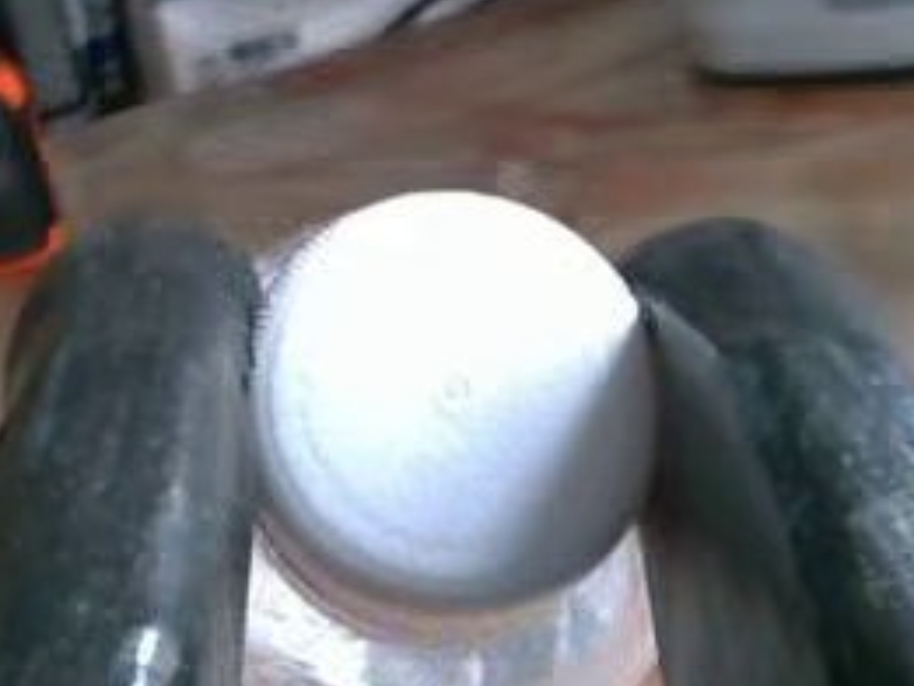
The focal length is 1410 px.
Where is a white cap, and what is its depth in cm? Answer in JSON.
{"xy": [449, 383], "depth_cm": 9.0}
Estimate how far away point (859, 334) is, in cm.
8.2
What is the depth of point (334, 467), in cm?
8.7
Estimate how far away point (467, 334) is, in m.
0.091
